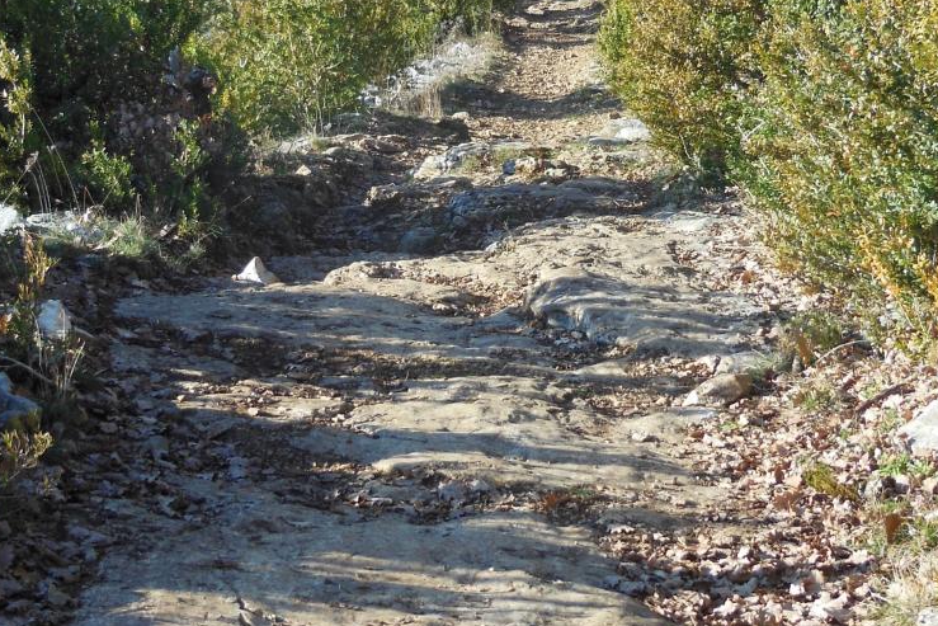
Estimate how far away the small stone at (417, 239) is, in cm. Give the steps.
Opposite edges: (399, 241), (440, 241)
True size ~ 34.4 cm
Apparent size = 440 - 399 = 41 px
Focal length ~ 1080 px
Distance from the camera = focal length * true size / apparent size = 1080 * 34.4 / 41 = 906.1 cm
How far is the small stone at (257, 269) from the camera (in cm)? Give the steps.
Opposite edges: (233, 281), (260, 258)
True size ~ 24.9 cm
Apparent size = sqrt((260 - 233)**2 + (281 - 258)**2) = 35 px
Distance from the camera = focal length * true size / apparent size = 1080 * 24.9 / 35 = 768.3 cm
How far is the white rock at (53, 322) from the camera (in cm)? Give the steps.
Opposite edges: (53, 299), (53, 340)
True size ~ 19.6 cm
Apparent size = 340 - 299 = 41 px
Distance from the camera = focal length * true size / apparent size = 1080 * 19.6 / 41 = 516.3 cm
